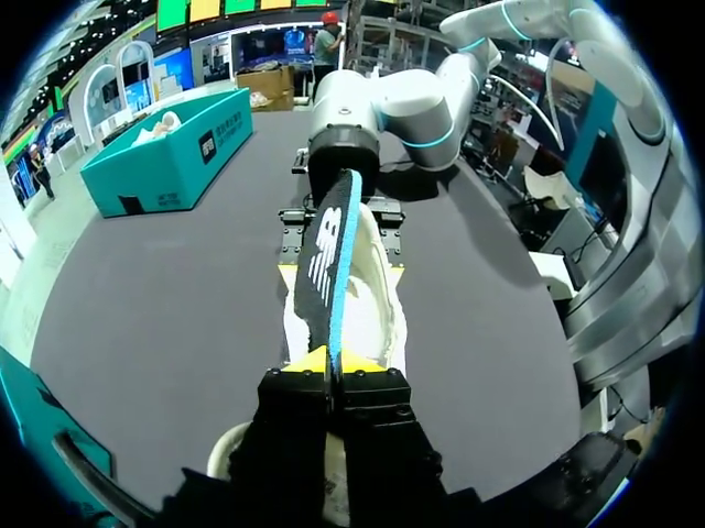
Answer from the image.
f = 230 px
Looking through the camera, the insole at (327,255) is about 0.134 m away.
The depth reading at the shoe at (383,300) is 0.162 m.
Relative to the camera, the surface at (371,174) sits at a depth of 0.205 m.
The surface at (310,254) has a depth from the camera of 0.153 m.
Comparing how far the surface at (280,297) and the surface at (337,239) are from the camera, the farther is the surface at (280,297).
